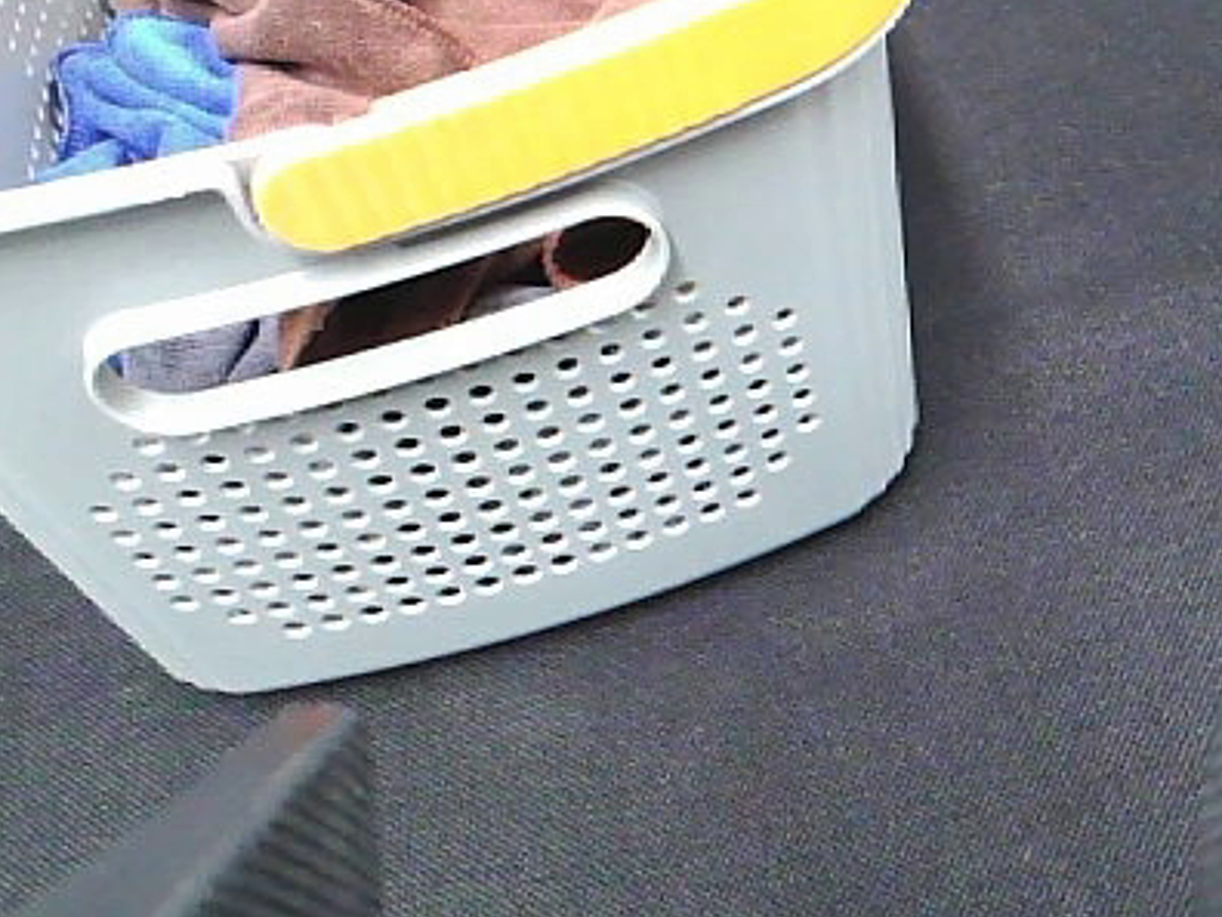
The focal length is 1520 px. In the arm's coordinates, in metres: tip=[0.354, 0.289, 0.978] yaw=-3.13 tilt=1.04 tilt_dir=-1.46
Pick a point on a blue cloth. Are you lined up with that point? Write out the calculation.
Blue cloth: pixel (124, 69)
Spot straight below the gripper: below the image
Offset right in the image ≈ -0.232 m
Offset up in the image ≈ 0.336 m
Image right, in the arm's axes = (cos(yaw), sin(yaw)) = (cos(-3.13), sin(-3.13)) = (-1.000, -0.012)
Image up, in the arm's axes = (-sin(yaw), cos(yaw)) = (0.012, -1.000)
Move = offset right · image right + offset up · image up = -0.232 · (-1.000, -0.012) + 0.336 · (0.012, -1.000) = (0.236, -0.333) m
Target = tip + move = (0.354, 0.289) + (0.236, -0.333) = (0.590, -0.044) m
Distance to move = √(0.236² + (-0.333)²) = 0.408 m
Lined up (within 0.02 m)? 0.408 ≥ 0.02, so no
